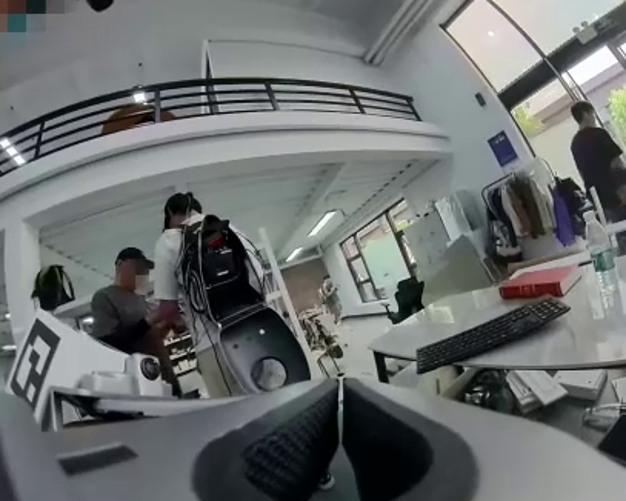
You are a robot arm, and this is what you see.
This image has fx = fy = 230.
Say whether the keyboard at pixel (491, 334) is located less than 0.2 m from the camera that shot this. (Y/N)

N

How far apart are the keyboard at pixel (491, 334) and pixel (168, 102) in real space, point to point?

Approx. 3.27 m

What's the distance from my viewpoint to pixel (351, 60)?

Approx. 3.49 m

